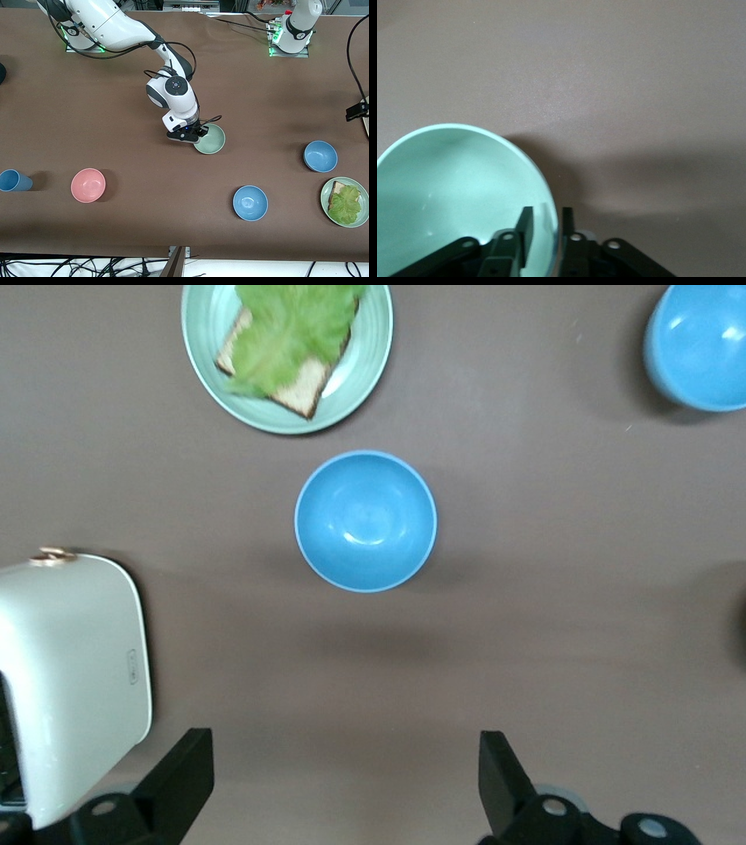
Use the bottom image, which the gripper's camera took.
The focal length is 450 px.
- the small glossy sky-blue bowl near [365, 520] up/down offset (gripper frame): 9 cm up.
- the small glossy sky-blue bowl near [365, 520] forward distance from tips along the gripper's axis: 32 cm.
